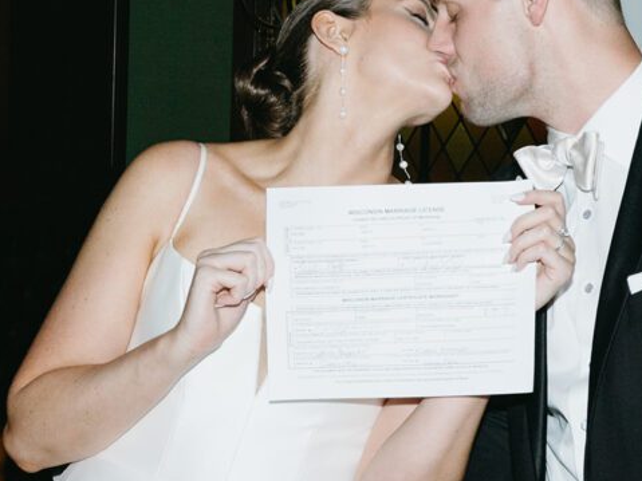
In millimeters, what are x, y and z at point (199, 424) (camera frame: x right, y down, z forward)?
(-202, 306, 2139)

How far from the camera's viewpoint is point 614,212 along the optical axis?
1834mm

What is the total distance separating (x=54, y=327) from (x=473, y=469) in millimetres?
719

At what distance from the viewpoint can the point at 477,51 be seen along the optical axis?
1942 mm

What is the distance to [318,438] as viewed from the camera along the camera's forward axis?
213 centimetres

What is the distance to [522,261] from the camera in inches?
63.3

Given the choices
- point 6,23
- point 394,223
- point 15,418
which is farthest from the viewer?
point 6,23

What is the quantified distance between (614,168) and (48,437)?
984 millimetres

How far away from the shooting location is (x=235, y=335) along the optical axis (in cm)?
217

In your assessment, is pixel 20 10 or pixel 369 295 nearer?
pixel 369 295

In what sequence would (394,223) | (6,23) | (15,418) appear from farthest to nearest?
1. (6,23)
2. (15,418)
3. (394,223)

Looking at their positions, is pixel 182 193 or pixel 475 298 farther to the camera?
pixel 182 193

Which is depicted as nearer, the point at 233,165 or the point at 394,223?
the point at 394,223

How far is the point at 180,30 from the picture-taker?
7707mm

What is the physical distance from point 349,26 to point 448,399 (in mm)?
751

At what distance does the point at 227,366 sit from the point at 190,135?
5.74 metres

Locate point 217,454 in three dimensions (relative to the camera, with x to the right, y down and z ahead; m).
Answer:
(-0.17, 0.36, 2.13)

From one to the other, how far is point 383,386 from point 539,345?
280 millimetres

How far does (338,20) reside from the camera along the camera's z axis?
226cm

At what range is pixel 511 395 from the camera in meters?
1.91

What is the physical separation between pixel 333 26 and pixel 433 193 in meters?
0.76

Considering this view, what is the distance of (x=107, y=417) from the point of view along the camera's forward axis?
201 centimetres

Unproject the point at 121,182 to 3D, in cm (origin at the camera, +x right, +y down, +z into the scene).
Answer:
(-35, -10, 227)
